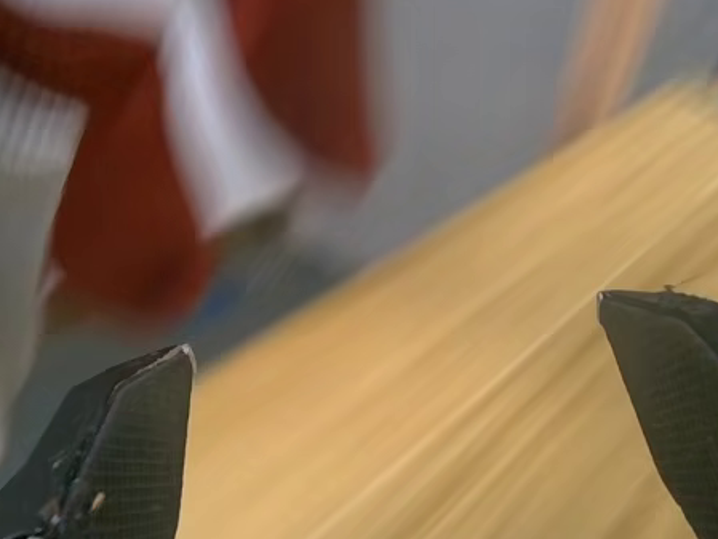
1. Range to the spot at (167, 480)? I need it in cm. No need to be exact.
About 9 cm.
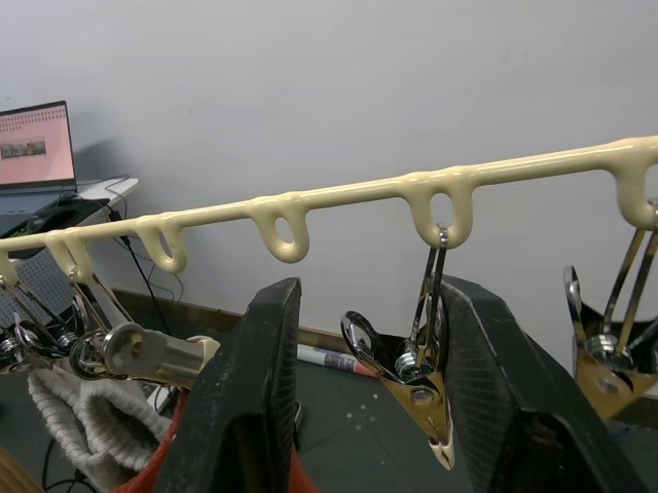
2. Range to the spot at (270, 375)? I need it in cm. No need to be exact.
About 6 cm.
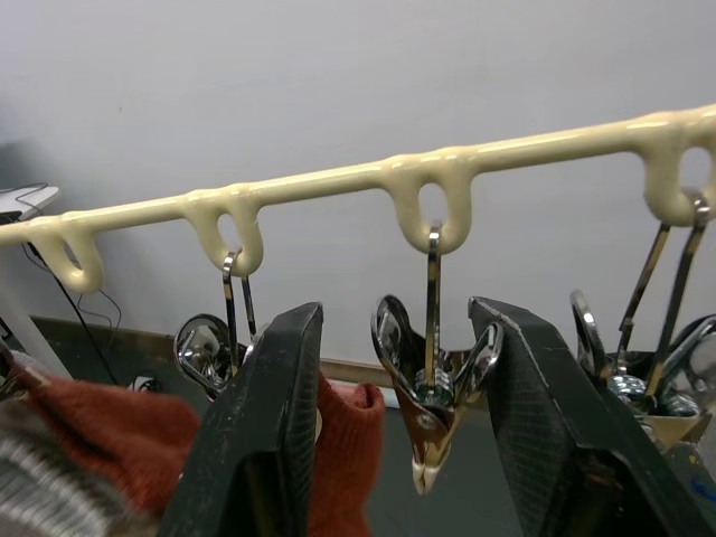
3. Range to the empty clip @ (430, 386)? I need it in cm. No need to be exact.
About 10 cm.
